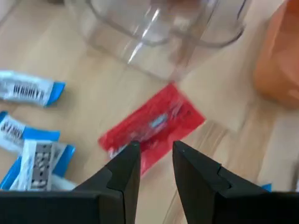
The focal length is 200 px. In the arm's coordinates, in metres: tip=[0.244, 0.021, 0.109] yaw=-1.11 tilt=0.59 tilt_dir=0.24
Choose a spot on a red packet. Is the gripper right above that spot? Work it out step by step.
Red packet: pixel (152, 127)
Where the gripper would land: (133, 155)
Offset right in the image ≈ 0.022 m
Offset up in the image ≈ 0.031 m
Image right, in the arm's axes = (cos(yaw), sin(yaw)) = (cos(-1.11), sin(-1.11)) = (0.445, -0.896)
Image up, in the arm's axes = (-sin(yaw), cos(yaw)) = (0.896, 0.445)
Move = offset right * image right + offset up * image up = 0.022 * (0.445, -0.896) + 0.031 * (0.896, 0.445) = (0.038, -0.006) m
Target = tip + move = (0.244, 0.021) + (0.038, -0.006) = (0.282, 0.015) m
Distance to move = sqrt(0.038^2 + (-0.006)^2) = 0.038 m
Lined up (within 0.02 m)? 0.038 >= 0.02, so no
